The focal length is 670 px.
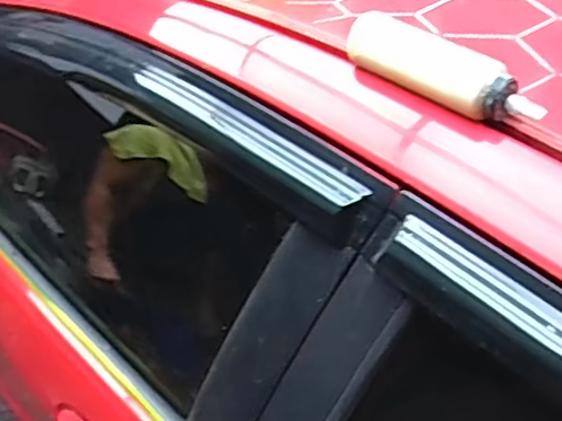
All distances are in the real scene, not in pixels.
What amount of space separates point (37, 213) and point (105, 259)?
0.274 meters

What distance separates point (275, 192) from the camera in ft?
2.214

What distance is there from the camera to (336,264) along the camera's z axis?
0.637 metres

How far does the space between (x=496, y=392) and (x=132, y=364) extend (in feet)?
1.980

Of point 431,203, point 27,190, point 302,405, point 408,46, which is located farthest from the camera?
point 27,190

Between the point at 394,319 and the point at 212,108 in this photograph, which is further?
the point at 212,108

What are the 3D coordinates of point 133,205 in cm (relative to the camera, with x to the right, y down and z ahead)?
(-29.2, -0.9, 140.6)

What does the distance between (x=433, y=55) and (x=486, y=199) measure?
21.1 centimetres

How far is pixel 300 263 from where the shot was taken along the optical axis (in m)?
0.669

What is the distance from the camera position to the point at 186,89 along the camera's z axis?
0.782 m

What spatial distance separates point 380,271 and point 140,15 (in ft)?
4.178

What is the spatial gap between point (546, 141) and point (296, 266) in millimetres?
268

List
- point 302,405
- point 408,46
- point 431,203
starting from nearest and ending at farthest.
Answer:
point 431,203 → point 408,46 → point 302,405

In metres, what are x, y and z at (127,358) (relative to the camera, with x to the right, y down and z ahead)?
(-0.220, 0.215, 1.005)

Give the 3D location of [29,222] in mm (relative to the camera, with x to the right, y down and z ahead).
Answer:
(-552, 29, 1576)

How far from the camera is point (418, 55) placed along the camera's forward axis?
62.1 cm

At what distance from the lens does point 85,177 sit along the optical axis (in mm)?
1585

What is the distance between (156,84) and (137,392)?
0.418 metres

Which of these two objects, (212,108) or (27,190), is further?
(27,190)

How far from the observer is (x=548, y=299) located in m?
0.496

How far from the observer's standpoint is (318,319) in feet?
2.175

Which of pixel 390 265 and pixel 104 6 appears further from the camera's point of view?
pixel 104 6

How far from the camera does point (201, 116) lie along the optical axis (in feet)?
2.471
